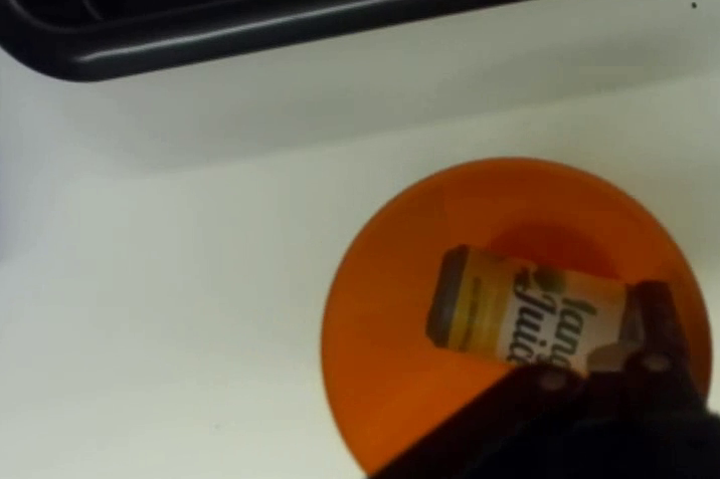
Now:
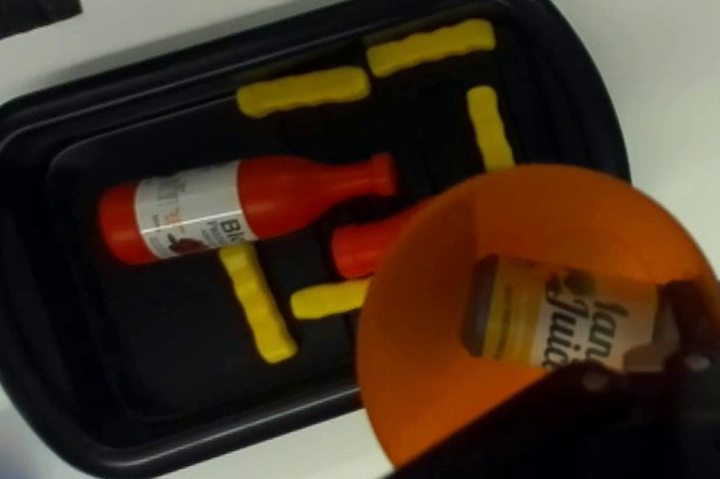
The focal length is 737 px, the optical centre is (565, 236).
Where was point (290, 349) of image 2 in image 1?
out of view
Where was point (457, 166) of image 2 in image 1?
out of view
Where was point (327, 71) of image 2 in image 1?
out of view
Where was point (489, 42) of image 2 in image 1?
out of view
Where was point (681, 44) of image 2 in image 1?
out of view
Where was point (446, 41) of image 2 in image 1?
out of view
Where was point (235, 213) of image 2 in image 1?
out of view
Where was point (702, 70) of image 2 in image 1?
out of view
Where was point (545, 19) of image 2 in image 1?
out of view
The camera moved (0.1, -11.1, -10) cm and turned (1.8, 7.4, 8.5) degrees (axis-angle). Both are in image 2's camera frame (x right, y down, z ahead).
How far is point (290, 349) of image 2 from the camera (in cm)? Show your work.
In image 1: out of view, so can't triangulate
Estimated depth ~ 30.4 cm
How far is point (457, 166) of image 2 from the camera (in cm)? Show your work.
In image 1: out of view, so can't triangulate
Estimated depth ~ 31.2 cm
